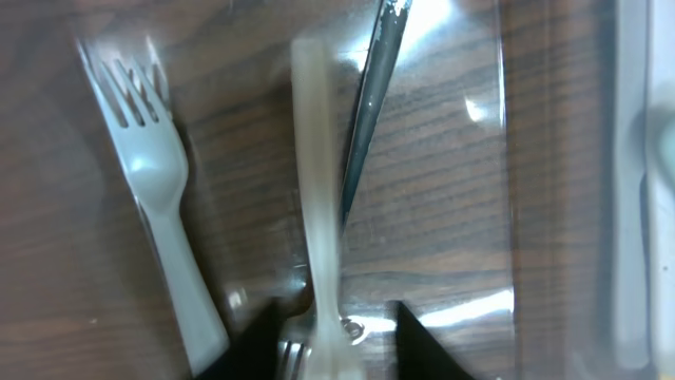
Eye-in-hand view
1. Two claims: the white plastic fork at [146, 140] is to the left of the white utensil at [331, 363], or the white plastic fork at [146, 140] is to the right of the white utensil at [331, 363], from the camera's view. Which direction appears in the false claim: right or left?
right
2. If this photo were mirrored horizontally, which would appear on the right, the white utensil at [331, 363] or the white plastic fork at [146, 140]?
the white plastic fork
